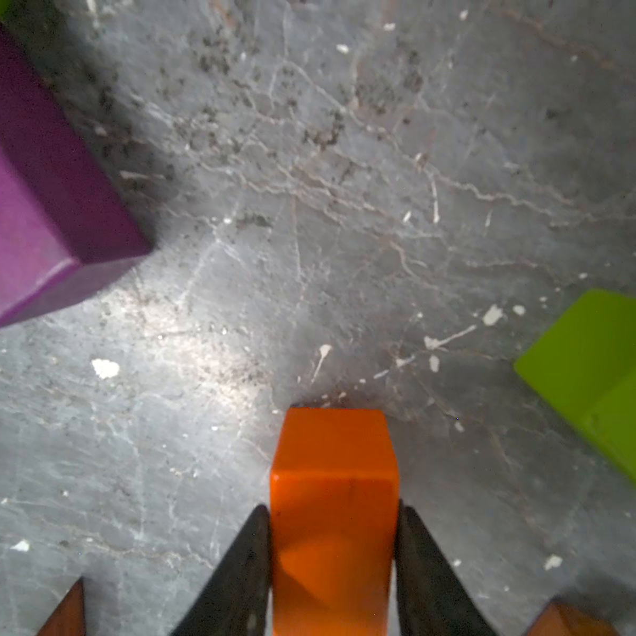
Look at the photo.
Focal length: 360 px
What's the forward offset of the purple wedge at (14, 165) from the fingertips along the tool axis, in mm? 8
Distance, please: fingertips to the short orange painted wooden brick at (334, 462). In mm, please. 24
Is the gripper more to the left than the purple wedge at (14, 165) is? No.
